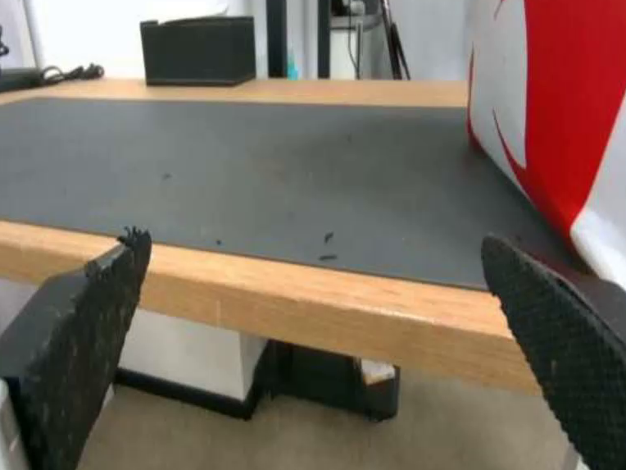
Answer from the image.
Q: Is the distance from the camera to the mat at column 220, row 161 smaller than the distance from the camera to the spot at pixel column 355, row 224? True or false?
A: false
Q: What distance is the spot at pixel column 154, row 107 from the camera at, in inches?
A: 24
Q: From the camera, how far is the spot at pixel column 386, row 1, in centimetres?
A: 245
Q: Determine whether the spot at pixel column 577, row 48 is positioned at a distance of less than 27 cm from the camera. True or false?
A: true
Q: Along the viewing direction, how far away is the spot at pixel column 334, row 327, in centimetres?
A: 23
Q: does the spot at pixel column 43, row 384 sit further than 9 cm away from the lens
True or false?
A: false
